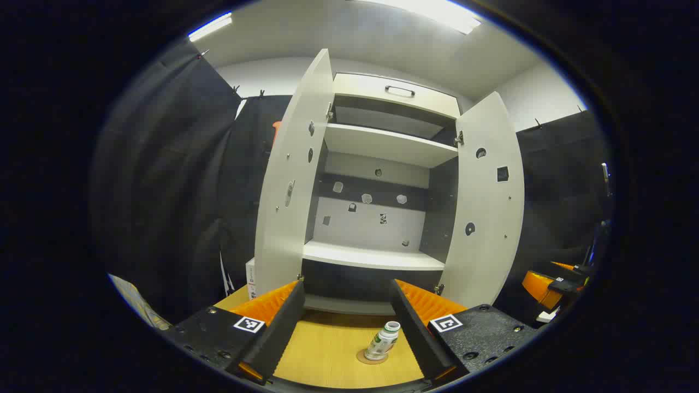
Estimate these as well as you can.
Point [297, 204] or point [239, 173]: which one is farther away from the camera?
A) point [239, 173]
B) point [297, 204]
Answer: A)
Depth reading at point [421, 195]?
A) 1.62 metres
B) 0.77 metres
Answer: B)
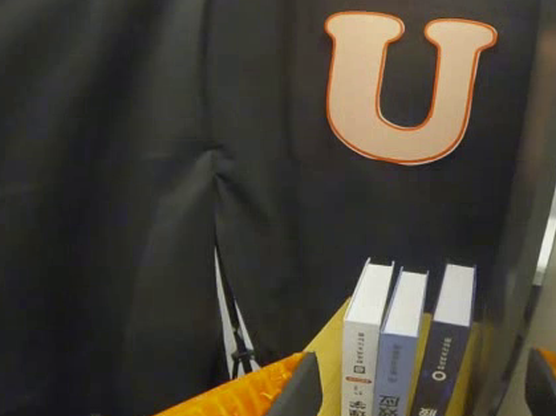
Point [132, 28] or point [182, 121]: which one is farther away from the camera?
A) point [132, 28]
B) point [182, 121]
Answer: B)
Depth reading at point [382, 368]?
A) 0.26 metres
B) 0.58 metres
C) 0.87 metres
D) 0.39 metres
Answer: D)
